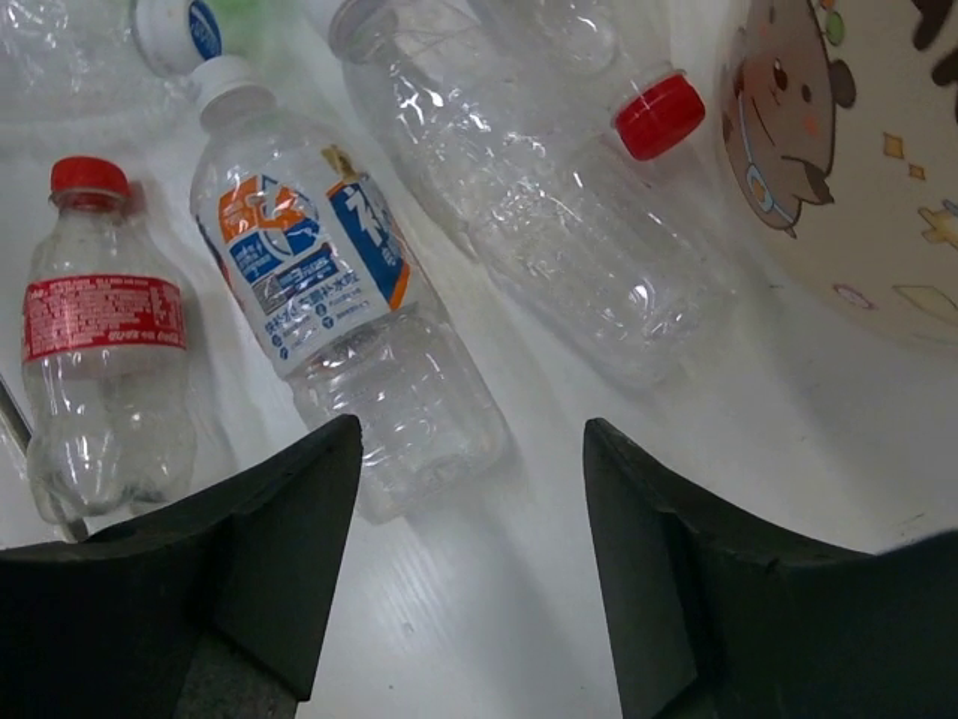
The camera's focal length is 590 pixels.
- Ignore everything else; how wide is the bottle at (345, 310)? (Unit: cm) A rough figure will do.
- 6 cm
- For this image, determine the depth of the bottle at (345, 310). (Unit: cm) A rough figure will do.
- 21 cm
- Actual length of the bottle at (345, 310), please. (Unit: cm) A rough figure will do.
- 20 cm
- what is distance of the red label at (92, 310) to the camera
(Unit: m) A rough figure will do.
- 0.23 m
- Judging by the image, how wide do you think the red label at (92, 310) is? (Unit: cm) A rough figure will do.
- 3 cm
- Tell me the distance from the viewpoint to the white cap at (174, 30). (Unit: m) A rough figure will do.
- 0.24 m
